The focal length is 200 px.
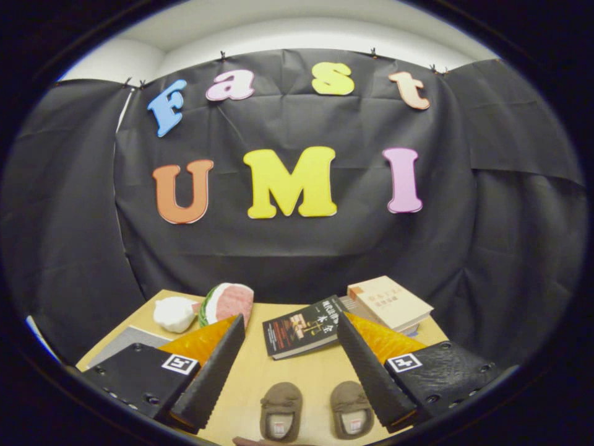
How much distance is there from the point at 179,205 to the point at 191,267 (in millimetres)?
330

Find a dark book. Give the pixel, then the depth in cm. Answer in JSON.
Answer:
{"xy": [304, 326], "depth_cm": 49.4}

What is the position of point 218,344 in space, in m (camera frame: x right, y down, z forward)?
(-0.047, 0.082, 0.090)

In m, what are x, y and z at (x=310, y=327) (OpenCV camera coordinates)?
(0.038, 0.334, 0.482)

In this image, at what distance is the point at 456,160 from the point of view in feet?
2.205

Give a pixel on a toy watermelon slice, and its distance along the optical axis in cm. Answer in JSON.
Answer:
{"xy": [228, 301], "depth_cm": 54.3}

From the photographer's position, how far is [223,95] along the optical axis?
70.4 centimetres

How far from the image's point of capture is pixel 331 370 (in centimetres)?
37.5

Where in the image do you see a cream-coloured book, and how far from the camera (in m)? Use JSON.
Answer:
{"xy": [390, 301], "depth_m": 0.510}

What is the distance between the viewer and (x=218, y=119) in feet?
2.394

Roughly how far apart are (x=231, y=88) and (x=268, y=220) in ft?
2.501

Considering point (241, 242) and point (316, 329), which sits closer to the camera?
point (316, 329)

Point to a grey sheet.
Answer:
[127, 342]

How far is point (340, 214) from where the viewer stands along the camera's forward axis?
0.777m

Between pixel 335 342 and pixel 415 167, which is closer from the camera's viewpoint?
pixel 335 342

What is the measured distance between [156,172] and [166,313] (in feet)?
2.387

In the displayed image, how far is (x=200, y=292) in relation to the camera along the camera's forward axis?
0.835 metres

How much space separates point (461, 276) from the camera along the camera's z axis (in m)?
0.724

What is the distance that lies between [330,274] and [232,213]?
0.499m

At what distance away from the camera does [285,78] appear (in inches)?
27.16
